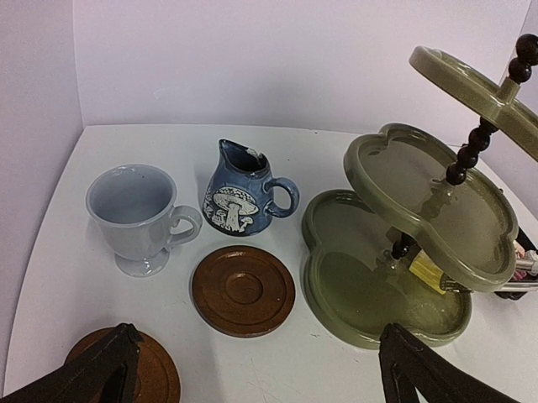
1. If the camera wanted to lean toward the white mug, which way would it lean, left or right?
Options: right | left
left
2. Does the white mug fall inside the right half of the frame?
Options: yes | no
no
